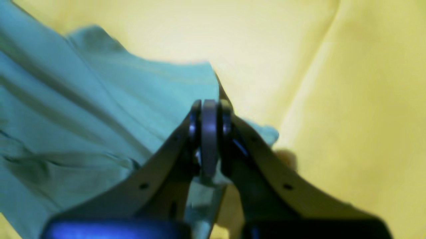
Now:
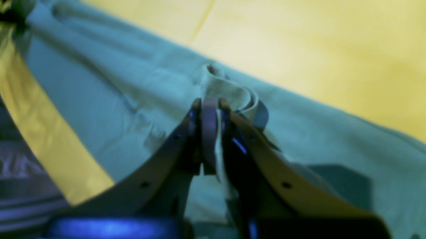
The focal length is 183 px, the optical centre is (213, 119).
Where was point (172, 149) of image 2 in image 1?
on the gripper
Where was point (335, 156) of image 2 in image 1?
hidden
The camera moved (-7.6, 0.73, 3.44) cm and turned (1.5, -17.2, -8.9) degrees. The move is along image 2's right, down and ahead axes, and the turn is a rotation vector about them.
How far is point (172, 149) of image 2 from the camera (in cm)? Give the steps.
Match in image 1: it moves with the camera, so can't triangulate
Estimated depth ≈ 7.7 cm
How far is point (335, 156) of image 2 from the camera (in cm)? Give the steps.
Match in image 1: hidden, so can't triangulate
Estimated depth ≈ 13.8 cm
